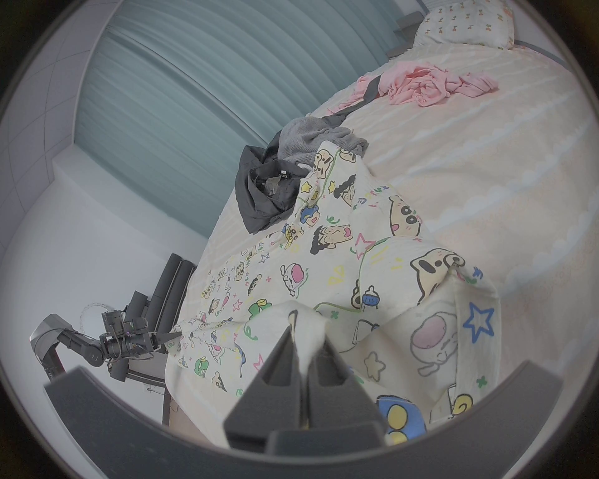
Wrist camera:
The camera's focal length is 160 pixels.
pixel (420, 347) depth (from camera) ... 8.3 cm
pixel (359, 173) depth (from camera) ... 19.2 cm
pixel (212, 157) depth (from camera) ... 140.3 cm
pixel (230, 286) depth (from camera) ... 33.0 cm
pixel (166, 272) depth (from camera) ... 164.3 cm
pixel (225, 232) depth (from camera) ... 64.1 cm
